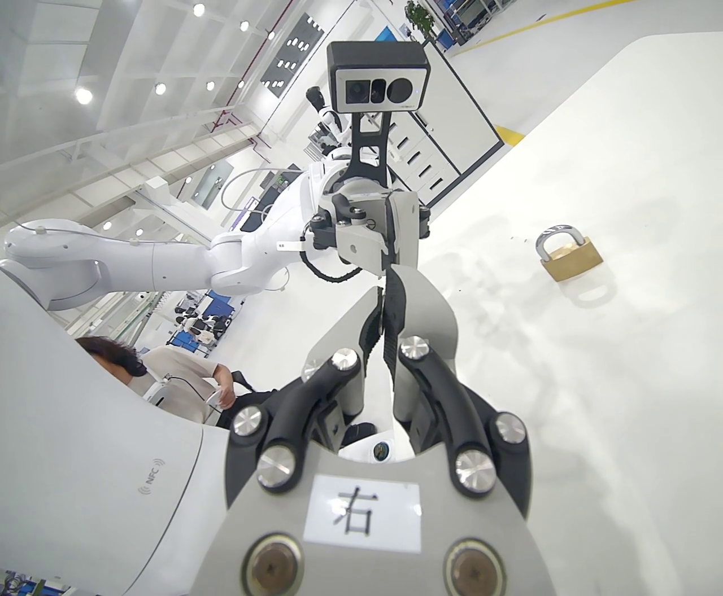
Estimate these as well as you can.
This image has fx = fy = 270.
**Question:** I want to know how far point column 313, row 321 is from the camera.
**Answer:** Roughly 2.92 m.

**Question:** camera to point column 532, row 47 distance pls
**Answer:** Roughly 2.54 m.

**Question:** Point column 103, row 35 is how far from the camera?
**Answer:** Roughly 2.39 m.

